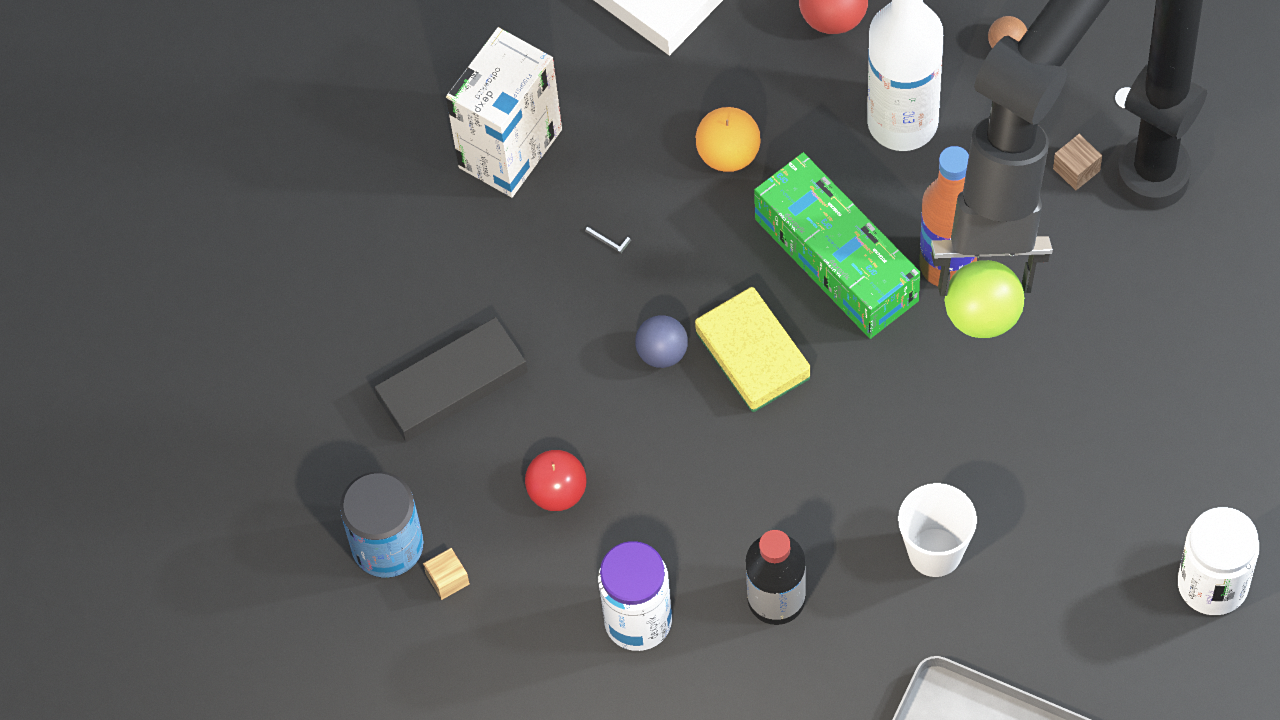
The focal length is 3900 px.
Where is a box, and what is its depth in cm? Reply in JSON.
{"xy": [451, 379], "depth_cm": 403.6}
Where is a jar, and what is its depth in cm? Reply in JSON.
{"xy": [1218, 561], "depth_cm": 381.2}
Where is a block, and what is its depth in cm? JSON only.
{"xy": [446, 573], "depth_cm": 394.0}
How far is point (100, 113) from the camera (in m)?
4.219
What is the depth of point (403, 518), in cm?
388.3
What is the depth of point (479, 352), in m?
4.047
